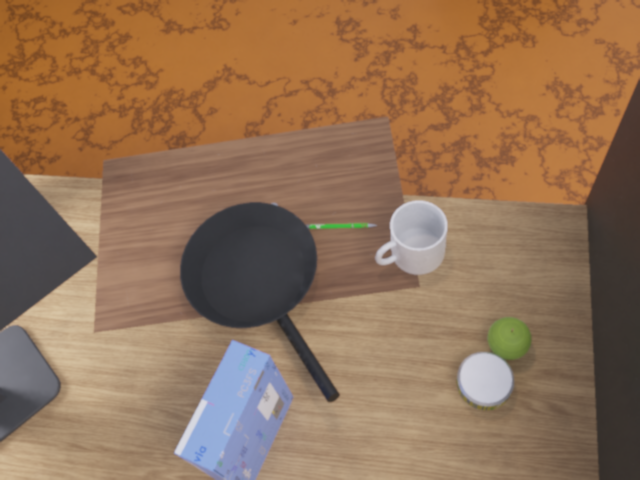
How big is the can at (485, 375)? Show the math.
True size ≈ 8.7 cm
Endpoints: (485, 352), (485, 409)
Apparent size = 409 − 352 = 57 px
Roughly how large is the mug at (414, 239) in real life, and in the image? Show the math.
True size ≈ 12.2 cm
Endpoints: (405, 271), (425, 202)
Apparent size = √((425 − 405)² + (271 − 202)²) = 72 px
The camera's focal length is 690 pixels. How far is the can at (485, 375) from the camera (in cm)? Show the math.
Depth = focal length × true size ÷ apparent size = 690 × 8.7 ÷ 57 = 105.3 cm
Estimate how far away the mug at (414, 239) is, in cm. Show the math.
Depth = focal length × true size ÷ apparent size = 690 × 12.2 ÷ 72 = 116.9 cm
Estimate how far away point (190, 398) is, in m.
1.135
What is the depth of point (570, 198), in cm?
201.3
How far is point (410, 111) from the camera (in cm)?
222.4
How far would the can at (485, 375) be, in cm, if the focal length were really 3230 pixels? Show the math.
Depth = focal length × true size ÷ apparent size = 3230 × 8.7 ÷ 57 = 493.0 cm
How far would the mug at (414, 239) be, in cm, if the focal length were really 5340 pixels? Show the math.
Depth = focal length × true size ÷ apparent size = 5340 × 12.2 ÷ 72 = 904.8 cm
